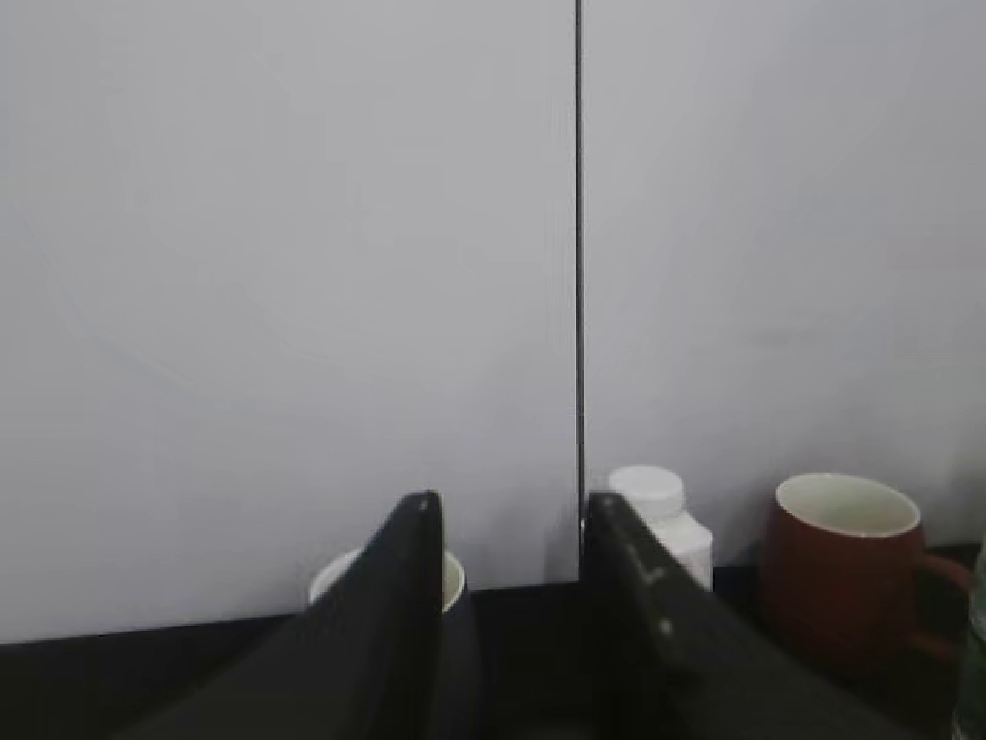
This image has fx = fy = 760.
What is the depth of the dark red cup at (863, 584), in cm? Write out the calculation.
True span: about 11.5 cm
Edge pixels: (847, 674), (882, 484)
Apparent span = sqrt((882 - 847)^2 + (674 - 484)^2) = 193 px
Distance from the camera = focal length * true span / apparent span = 760 * 11.5 / 193 = 45.3 cm
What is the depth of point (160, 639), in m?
0.487
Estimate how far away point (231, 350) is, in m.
0.460
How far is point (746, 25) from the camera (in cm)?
45.1
